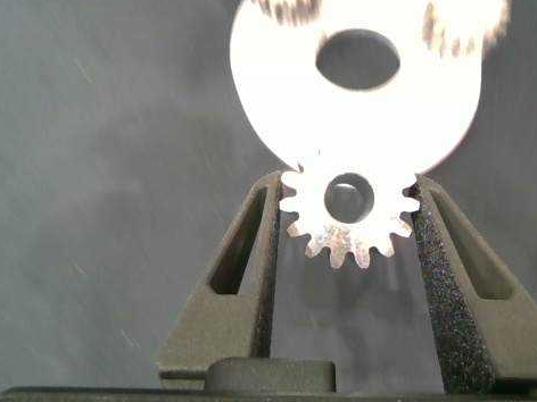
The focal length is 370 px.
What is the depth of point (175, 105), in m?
0.209
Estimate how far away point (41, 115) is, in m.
0.205
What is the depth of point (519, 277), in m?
0.203
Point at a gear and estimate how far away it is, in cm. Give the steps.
Pixel: (345, 236)
Edge pixels: (342, 264), (354, 163)
Apparent size = √((354 - 342)² + (264 - 163)²) = 102 px
Physical size ≈ 3.0 cm
Distance = focal length · physical size / apparent size = 370 · 3.0 / 102 = 10.9 cm
